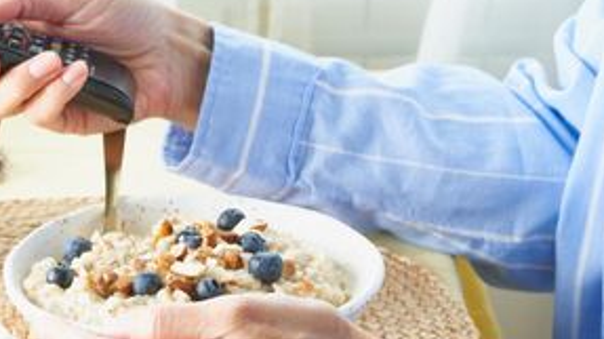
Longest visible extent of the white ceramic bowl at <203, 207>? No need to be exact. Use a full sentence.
End to end, the white ceramic bowl at <203, 207> spans about 179mm.
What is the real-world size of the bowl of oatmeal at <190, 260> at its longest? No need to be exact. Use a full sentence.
The span of the bowl of oatmeal at <190, 260> along its longest direction is 178mm.
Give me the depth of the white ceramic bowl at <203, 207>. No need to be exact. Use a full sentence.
The photo places the white ceramic bowl at <203, 207> at a depth of 1169mm.
